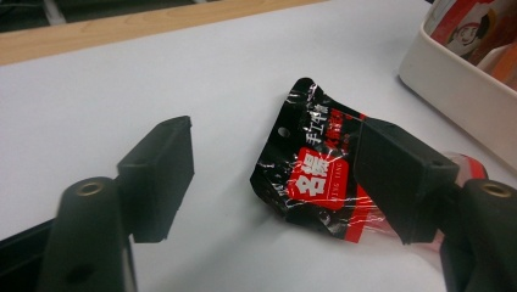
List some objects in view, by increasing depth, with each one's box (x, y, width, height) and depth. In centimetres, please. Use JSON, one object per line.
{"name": "black red snack package", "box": [250, 78, 128, 164], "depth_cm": 16.2}
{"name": "red snack package", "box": [429, 0, 65, 45], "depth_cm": 20.5}
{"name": "white plastic bin", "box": [399, 22, 118, 148], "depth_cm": 20.6}

